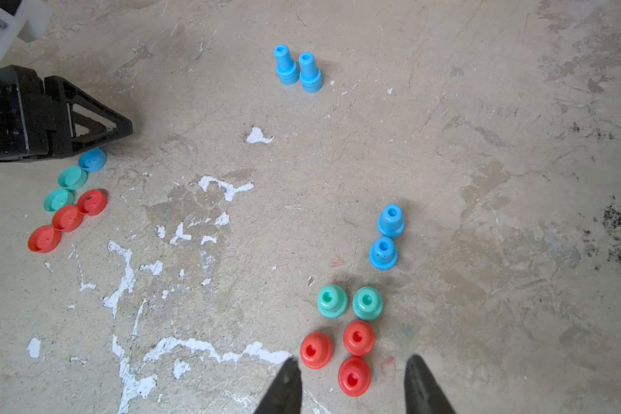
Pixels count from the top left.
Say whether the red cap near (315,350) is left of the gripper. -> Yes.
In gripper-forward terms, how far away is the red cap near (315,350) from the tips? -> 3.7 in.
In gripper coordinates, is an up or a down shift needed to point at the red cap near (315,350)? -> Down.
